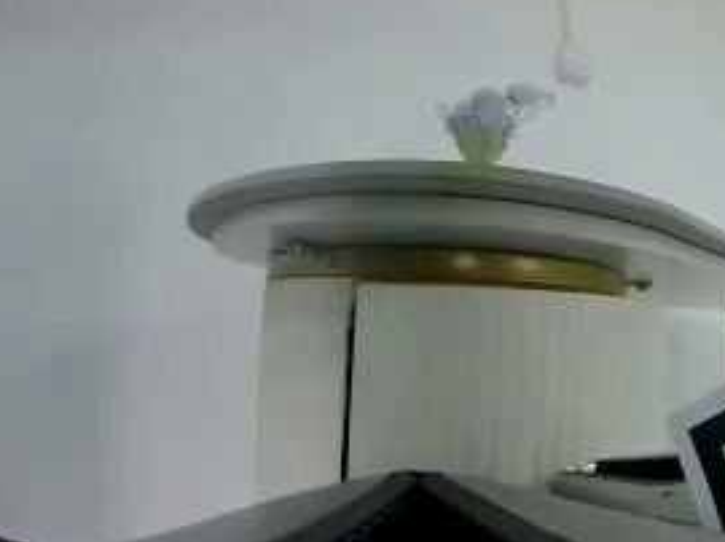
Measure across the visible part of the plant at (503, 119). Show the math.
True span: about 17.1 cm
Edges: (455, 139), (552, 99)
Span in pixels = sqrt((552 - 455)^2 + (139 - 99)^2) = 105 px
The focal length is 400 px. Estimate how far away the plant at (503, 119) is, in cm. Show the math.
Distance from the camera = focal length * true span / span in pixels = 400 * 17.1 / 105 = 65.1 cm
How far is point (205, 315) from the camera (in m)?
0.73
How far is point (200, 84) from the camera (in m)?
0.78
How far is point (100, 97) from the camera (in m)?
0.73
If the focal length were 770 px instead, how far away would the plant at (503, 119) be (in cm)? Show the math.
Distance from the camera = focal length * true span / span in pixels = 770 * 17.1 / 105 = 125.4 cm
